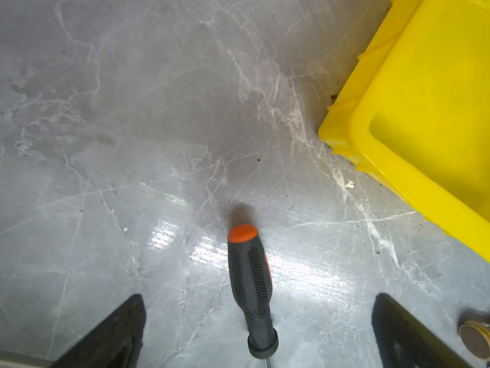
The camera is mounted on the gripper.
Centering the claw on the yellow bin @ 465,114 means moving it 6.8 inches right and 1.6 inches up.
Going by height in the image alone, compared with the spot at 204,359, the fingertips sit higher.
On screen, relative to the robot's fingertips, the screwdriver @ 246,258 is higher.
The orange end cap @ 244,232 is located 3.0 inches from the end effector's fingertips.
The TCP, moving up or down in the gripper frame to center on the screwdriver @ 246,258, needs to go 1.4 inches down.
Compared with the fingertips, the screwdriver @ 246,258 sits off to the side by 0.4 inches left.
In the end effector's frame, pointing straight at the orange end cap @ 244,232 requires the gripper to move down.
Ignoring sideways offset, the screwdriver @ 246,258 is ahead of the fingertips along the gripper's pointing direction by 2.4 inches.
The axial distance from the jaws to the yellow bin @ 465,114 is 5.2 inches.
